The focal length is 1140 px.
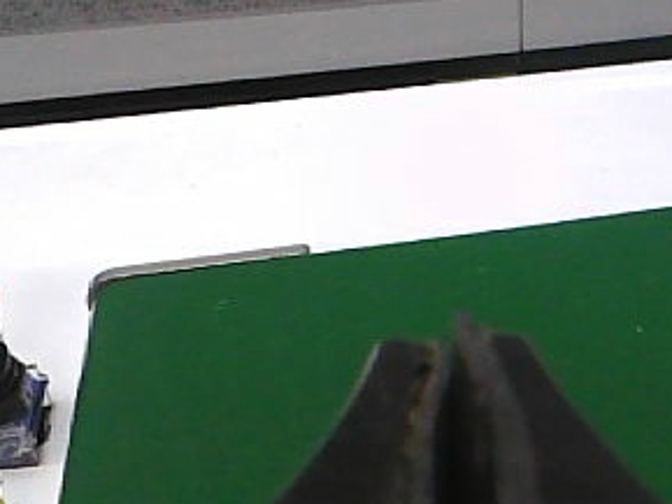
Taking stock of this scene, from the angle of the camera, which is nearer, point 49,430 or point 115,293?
point 115,293

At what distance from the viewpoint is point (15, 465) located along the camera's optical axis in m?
0.452

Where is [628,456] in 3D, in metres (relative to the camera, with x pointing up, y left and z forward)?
(-0.061, -0.087, 0.340)

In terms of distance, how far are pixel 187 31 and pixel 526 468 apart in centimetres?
50.6

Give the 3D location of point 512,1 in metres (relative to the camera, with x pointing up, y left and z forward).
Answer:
(0.126, -0.088, 0.560)

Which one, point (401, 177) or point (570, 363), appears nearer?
point (570, 363)

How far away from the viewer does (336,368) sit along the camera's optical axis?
37.8cm

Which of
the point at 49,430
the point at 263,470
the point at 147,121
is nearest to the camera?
the point at 263,470

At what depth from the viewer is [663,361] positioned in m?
0.362

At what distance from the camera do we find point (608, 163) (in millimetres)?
531

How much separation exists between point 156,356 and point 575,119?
0.264m

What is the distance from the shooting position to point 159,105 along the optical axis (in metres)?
0.609

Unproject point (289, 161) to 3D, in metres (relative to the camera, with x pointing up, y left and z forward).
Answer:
(0.044, 0.023, 0.561)

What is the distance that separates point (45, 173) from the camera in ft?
1.893

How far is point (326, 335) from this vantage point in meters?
0.388

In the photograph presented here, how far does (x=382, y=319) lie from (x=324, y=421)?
0.143 ft

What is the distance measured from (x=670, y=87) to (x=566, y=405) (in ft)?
1.639

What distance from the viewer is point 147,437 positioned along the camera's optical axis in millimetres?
369

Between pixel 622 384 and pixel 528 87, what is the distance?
259mm

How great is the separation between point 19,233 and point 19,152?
6.2 cm

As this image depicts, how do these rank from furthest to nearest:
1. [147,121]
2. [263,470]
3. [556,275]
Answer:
[147,121], [556,275], [263,470]

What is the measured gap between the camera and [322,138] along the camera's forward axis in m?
0.571

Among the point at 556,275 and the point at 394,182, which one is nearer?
the point at 556,275
